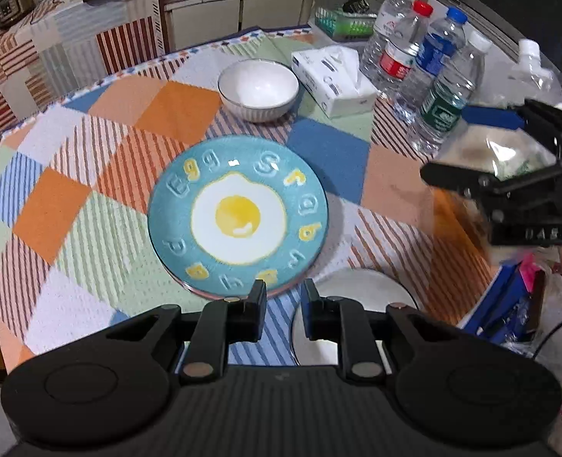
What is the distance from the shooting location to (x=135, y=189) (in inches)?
14.01

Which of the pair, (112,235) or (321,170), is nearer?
(112,235)

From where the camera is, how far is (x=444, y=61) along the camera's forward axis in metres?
0.317

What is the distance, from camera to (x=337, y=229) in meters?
0.363

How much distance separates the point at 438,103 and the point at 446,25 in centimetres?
12.7

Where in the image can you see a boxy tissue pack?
(335,79)

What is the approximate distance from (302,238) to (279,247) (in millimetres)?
27

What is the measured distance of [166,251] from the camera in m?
0.285

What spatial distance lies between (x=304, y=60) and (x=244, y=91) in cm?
12.0

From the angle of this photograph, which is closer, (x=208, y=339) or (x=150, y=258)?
(x=208, y=339)

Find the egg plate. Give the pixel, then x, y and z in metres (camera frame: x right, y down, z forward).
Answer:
[238,216], at (-0.049, -0.014, 0.330)

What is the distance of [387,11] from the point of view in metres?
0.370

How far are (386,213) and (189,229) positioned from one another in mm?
259

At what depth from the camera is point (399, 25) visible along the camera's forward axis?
35.7 centimetres

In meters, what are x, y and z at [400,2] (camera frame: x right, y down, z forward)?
(0.204, -0.383, 0.345)

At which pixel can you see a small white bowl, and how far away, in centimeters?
(258, 89), 42.3 centimeters

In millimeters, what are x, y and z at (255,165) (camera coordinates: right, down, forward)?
(-33, -79, 356)

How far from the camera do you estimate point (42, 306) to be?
0.896 feet

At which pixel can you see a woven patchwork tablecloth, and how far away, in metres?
(65,228), 0.318 metres

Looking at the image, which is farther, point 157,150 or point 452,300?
point 157,150

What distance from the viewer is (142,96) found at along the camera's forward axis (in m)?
0.427
